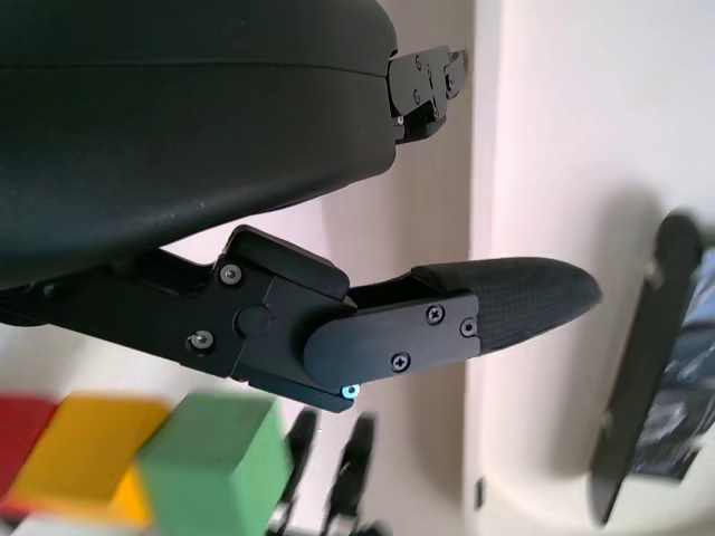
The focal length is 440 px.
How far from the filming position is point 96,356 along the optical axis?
28.1cm

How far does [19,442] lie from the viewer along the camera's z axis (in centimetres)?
19.8

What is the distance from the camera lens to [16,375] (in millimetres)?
227

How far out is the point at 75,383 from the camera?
26.4 cm

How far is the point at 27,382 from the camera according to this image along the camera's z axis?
233 mm

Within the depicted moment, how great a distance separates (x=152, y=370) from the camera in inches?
13.18

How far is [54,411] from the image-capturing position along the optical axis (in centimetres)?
20.7

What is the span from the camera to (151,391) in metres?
0.33

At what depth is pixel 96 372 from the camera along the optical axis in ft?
0.92
